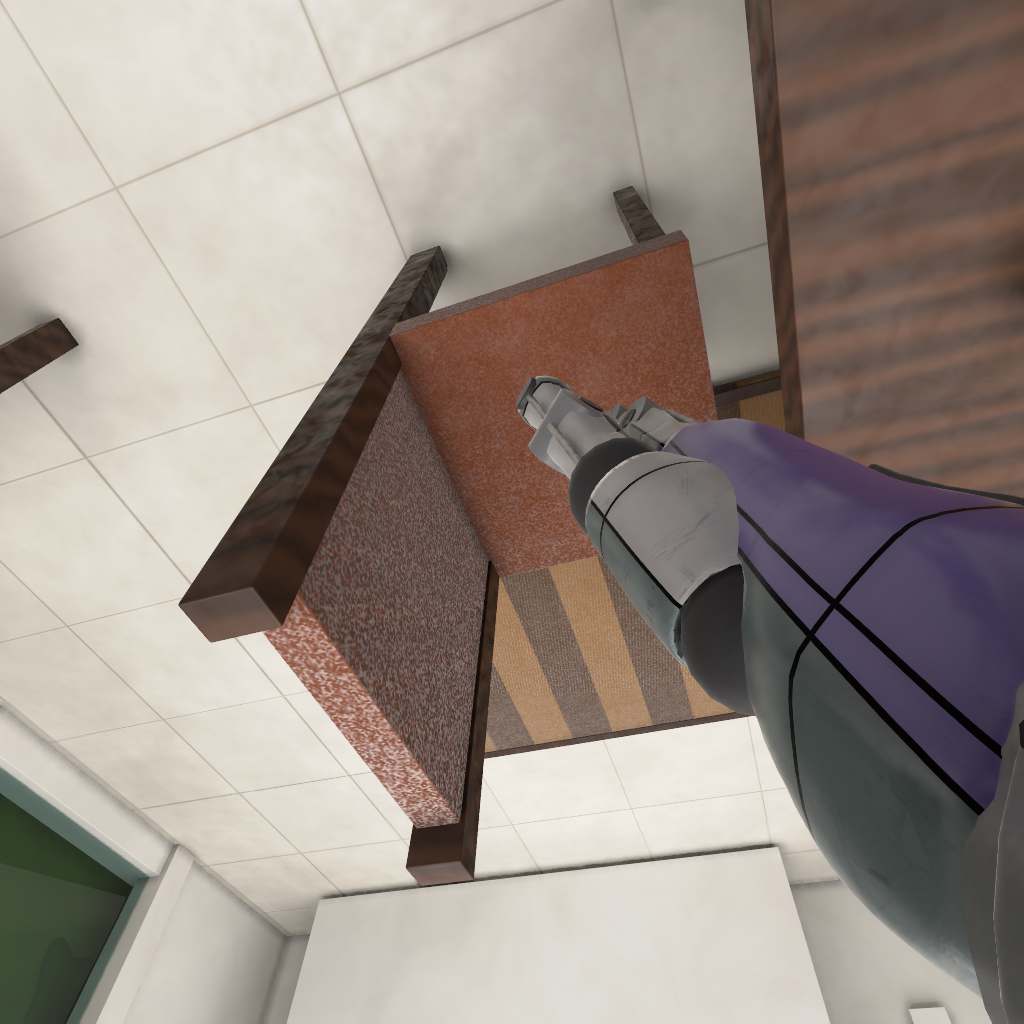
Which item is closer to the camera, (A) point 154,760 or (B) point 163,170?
(B) point 163,170

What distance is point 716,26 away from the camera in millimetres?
968

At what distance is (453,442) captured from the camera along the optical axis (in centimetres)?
87.5

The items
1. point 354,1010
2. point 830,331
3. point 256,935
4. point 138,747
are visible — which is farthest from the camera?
point 256,935

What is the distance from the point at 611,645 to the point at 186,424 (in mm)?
1194

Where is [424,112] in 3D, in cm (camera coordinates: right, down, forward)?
(-14.5, -66.3, 104.9)

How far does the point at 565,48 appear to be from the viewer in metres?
0.992

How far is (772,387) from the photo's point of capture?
1275 mm

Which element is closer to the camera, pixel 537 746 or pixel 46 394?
pixel 46 394

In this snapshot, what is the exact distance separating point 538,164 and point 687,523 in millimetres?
1158

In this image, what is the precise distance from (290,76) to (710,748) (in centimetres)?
204.2

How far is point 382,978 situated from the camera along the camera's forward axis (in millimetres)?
2414

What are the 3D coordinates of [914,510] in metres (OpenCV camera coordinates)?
(0.044, 0.000, 0.069)

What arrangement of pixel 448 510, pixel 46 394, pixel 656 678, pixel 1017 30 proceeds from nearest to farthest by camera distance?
pixel 1017 30 → pixel 448 510 → pixel 46 394 → pixel 656 678

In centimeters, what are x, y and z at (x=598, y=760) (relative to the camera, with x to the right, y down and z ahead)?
(28.7, 82.4, 209.9)

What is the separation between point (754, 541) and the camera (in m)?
0.085

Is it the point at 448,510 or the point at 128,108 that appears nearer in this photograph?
the point at 448,510

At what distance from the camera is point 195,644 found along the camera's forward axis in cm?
184.4

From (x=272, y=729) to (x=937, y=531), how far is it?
89.96 inches

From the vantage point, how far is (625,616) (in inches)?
65.85

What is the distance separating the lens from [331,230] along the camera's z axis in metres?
1.163

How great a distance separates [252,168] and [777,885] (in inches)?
103.52

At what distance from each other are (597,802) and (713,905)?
554 mm
